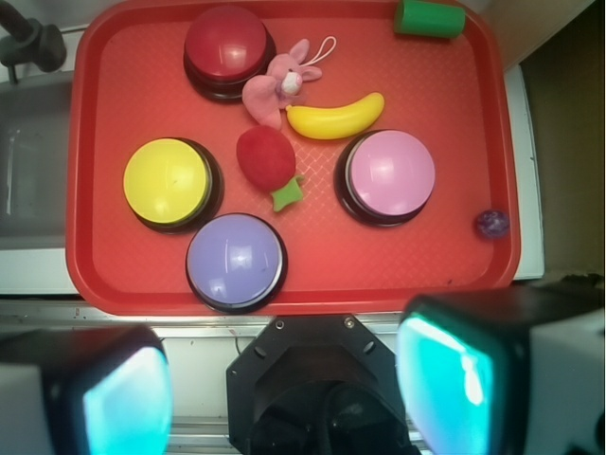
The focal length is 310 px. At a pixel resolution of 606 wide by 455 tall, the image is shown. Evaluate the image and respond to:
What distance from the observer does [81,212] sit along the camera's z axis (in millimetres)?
260

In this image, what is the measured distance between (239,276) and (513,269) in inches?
9.35

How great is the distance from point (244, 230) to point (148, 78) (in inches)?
6.95

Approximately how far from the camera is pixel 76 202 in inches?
10.08

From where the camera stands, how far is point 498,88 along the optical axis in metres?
0.270

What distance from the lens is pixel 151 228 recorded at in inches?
10.52

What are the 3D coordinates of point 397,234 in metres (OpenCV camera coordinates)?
(0.096, 0.002, 0.274)

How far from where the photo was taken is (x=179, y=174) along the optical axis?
24.2 cm

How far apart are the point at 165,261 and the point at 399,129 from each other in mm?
237

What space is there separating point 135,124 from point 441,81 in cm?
28.4

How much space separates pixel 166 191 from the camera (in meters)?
0.241

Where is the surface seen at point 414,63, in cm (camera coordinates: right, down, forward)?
(11.8, -15.7, 28.3)

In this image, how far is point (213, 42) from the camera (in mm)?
247

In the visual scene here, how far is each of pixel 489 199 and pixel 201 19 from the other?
0.976 feet

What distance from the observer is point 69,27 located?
27.9cm

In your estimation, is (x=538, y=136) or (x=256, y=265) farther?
(x=538, y=136)

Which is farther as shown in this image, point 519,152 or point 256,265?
point 519,152

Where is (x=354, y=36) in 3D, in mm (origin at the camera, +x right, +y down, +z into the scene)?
(62, -183, 283)

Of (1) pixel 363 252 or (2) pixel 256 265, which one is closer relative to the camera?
(2) pixel 256 265

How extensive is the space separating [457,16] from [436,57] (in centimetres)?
3.9

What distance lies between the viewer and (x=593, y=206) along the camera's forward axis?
0.765ft
